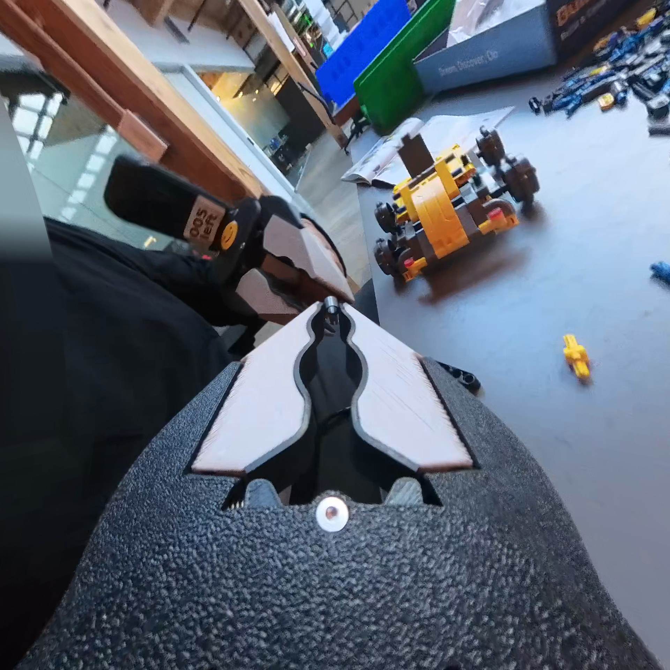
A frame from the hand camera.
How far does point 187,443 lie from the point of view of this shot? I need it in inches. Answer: 2.7
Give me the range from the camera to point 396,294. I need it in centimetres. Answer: 26.3
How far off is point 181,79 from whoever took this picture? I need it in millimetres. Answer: 3977
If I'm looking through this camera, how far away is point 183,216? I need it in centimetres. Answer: 21.8
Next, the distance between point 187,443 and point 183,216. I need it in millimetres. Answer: 208
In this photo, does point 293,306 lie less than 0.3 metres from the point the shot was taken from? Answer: Yep.
